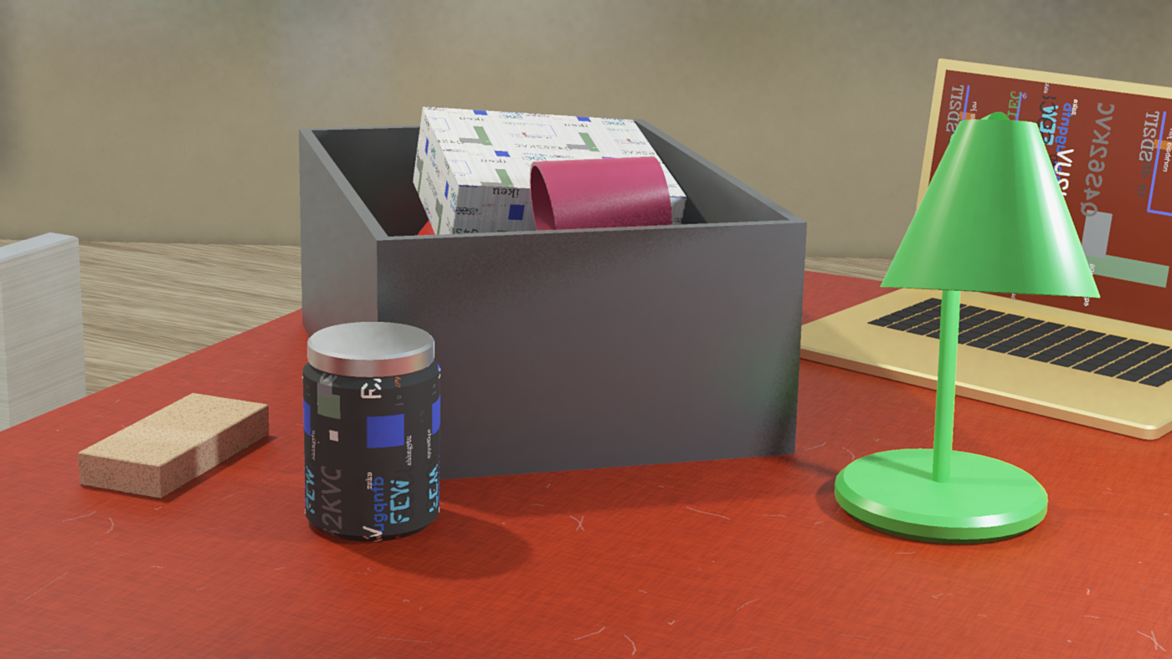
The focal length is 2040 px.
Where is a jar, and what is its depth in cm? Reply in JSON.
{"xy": [371, 431], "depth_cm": 125.5}
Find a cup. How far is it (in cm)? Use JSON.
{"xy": [599, 193], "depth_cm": 144.4}
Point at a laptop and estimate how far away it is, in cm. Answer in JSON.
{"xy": [1047, 336], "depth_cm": 171.4}
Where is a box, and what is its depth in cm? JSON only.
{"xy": [173, 445], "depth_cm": 137.7}
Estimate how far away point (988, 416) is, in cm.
154.6
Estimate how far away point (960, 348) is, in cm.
167.9
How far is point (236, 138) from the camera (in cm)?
514.2
